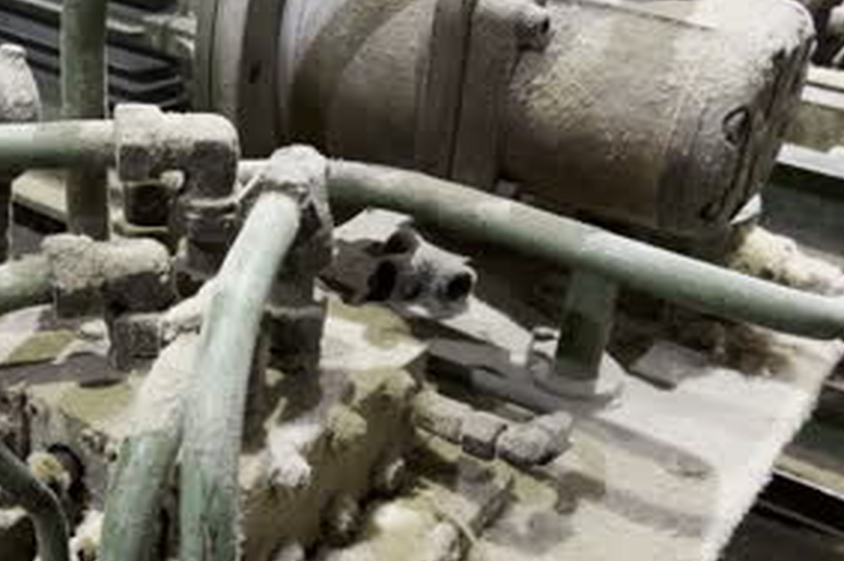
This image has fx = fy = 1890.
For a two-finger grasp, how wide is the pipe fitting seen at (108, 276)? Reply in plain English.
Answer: In reality, the pipe fitting seen at (108, 276) is 30 millimeters wide.
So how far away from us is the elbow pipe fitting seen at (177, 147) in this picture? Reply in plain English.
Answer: Measured from the camera, the elbow pipe fitting seen at (177, 147) is 825 millimeters away.
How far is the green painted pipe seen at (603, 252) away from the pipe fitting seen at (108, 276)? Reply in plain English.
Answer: distance from the green painted pipe seen at (603, 252) to the pipe fitting seen at (108, 276) is roughly 223 millimeters
